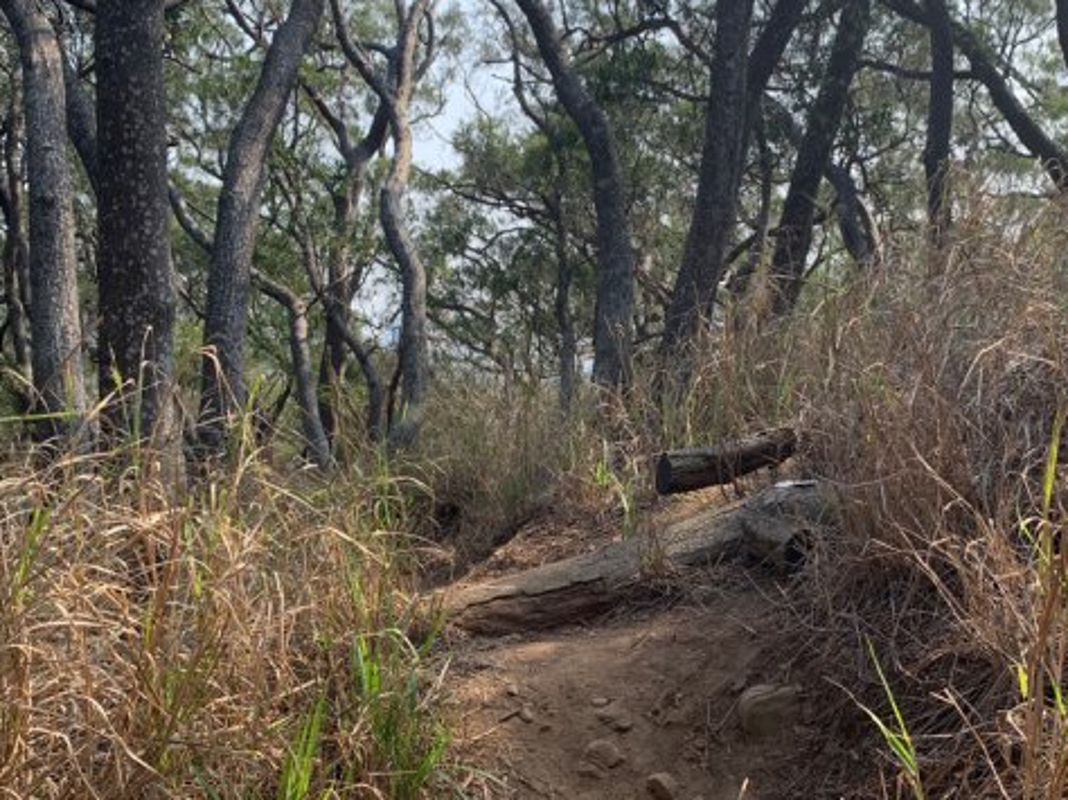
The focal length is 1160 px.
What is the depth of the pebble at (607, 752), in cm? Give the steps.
Edges: (585, 755), (625, 755)
True size ≈ 10.5 cm
Apparent size = 625 − 585 = 40 px
Distance = focal length × true size ÷ apparent size = 1160 × 10.5 ÷ 40 = 304.5 cm
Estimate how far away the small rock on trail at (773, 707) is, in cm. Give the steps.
Edges: (735, 709), (801, 709)
True size ≈ 16.8 cm
Apparent size = 801 − 735 = 66 px
Distance = focal length × true size ÷ apparent size = 1160 × 16.8 ÷ 66 = 295.3 cm
